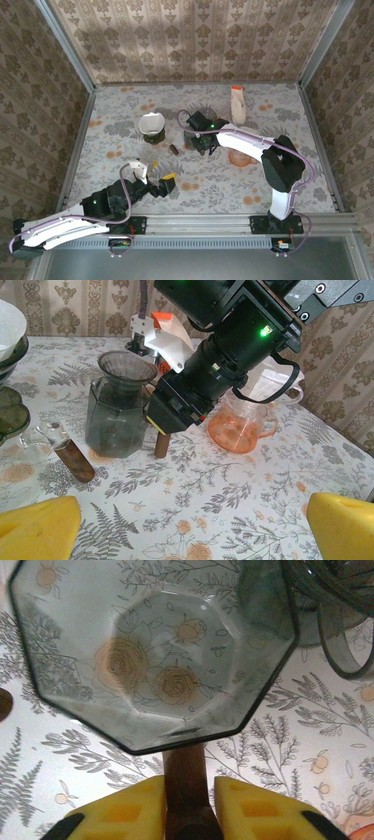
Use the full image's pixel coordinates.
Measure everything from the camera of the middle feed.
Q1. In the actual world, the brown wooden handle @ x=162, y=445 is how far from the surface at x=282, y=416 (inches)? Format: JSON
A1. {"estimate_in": 15.6}

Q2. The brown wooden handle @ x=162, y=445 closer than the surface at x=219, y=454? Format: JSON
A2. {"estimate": true}

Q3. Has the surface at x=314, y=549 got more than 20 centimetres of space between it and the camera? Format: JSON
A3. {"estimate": true}

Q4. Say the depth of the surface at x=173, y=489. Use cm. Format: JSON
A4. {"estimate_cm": 34.3}

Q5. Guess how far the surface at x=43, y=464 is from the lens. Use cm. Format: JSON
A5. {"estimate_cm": 31.1}

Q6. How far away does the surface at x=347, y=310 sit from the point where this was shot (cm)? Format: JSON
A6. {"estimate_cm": 61.7}

